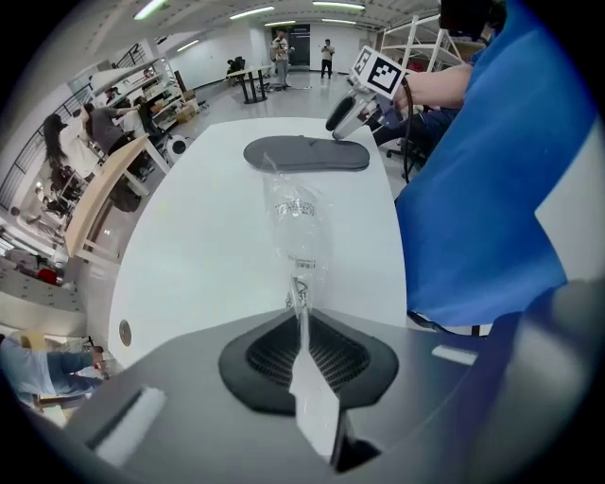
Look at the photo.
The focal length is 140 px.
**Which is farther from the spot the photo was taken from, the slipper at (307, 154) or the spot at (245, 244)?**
slipper at (307, 154)

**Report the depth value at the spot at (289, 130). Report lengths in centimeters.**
37

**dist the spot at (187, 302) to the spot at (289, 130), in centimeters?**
50

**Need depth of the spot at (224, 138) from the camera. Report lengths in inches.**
15

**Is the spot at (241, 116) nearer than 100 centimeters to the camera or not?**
no

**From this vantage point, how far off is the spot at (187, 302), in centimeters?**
19

